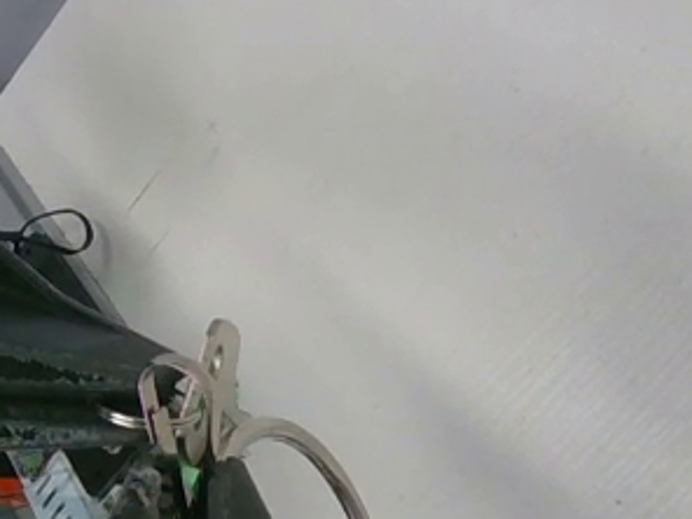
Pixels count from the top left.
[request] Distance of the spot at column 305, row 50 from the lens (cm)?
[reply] That's 54.8 centimeters.
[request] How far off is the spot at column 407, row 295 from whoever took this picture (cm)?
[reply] It's roughly 45.4 centimeters from the lens.
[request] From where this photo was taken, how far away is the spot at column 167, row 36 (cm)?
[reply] Roughly 62.0 centimeters.
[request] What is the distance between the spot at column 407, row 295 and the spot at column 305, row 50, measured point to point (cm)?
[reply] My estimate is 17.6 centimeters.
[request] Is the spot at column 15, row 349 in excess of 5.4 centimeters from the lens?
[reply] Yes
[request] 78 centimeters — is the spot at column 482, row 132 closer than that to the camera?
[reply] Yes
